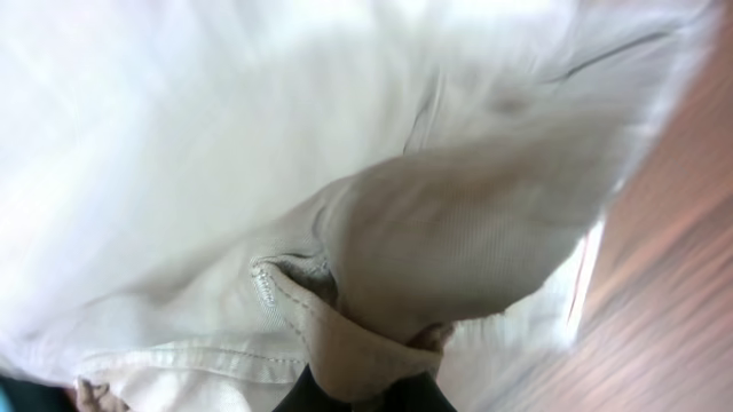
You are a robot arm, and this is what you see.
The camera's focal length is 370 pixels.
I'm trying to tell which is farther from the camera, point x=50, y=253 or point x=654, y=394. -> point x=50, y=253
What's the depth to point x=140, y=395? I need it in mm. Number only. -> 252
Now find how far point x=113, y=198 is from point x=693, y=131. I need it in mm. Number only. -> 356
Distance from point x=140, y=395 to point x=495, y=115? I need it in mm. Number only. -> 299
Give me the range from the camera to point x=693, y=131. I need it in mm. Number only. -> 205
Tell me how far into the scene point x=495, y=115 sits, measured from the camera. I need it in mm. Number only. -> 224
